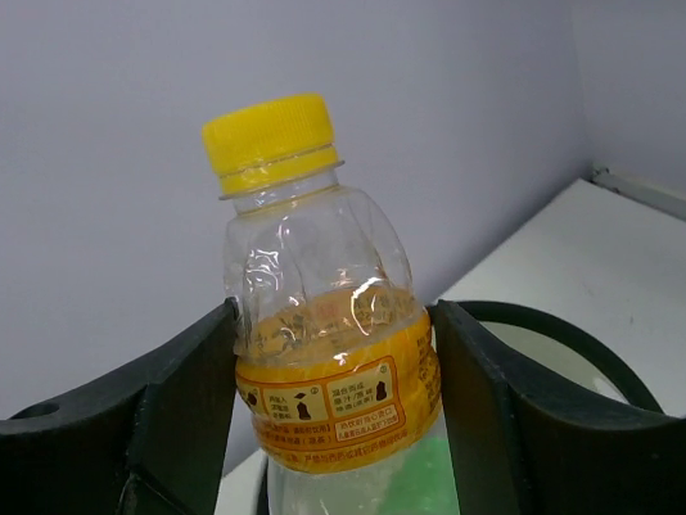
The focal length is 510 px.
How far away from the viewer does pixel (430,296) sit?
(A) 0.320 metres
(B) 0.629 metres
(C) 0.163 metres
(B)
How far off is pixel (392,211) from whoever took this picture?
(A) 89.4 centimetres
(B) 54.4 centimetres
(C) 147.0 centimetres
(B)
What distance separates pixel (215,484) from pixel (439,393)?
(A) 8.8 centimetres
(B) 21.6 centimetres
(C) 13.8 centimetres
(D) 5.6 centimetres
(D)
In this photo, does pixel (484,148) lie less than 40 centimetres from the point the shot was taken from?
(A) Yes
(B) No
(B)
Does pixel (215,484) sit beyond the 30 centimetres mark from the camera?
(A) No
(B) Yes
(A)
